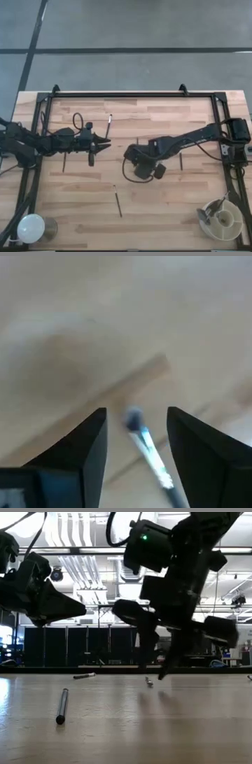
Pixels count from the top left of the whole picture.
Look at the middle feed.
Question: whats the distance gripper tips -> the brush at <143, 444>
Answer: approx. 3.0 cm

